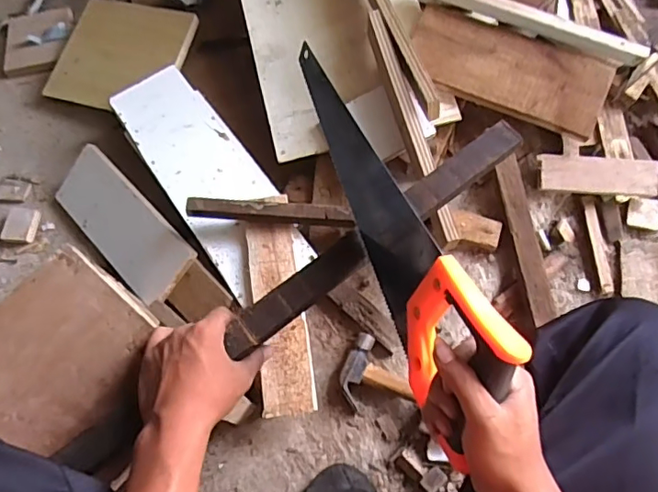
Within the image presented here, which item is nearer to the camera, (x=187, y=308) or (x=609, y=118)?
(x=187, y=308)

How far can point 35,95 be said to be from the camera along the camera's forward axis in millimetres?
929

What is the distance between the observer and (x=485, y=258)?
0.757 m

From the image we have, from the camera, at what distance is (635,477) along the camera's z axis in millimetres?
409

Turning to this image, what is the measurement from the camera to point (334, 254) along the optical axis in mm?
516

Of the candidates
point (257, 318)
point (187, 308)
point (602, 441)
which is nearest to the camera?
point (602, 441)

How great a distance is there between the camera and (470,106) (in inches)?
31.94

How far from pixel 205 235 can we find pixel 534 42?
0.558 m

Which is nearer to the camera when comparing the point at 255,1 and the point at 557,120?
the point at 557,120

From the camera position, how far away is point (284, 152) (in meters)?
0.786

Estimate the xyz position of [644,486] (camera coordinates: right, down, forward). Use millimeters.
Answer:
(235, 180, 404)

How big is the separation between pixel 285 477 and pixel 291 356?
0.486ft

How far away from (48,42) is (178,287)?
0.550m

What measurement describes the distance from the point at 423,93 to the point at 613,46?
29.6 centimetres

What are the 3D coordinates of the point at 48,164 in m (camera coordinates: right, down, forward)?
(-0.453, -0.131, 0.873)

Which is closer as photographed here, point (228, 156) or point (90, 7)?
point (228, 156)

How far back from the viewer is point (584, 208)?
788mm

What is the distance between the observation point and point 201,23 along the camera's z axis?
921 millimetres

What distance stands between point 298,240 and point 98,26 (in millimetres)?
540

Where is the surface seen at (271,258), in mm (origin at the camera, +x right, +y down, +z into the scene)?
(-76, 16, 712)

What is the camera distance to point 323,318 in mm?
740

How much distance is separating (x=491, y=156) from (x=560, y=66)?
0.331 meters

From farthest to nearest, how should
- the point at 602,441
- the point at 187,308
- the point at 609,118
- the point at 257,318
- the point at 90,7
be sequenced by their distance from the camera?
the point at 90,7
the point at 609,118
the point at 187,308
the point at 257,318
the point at 602,441
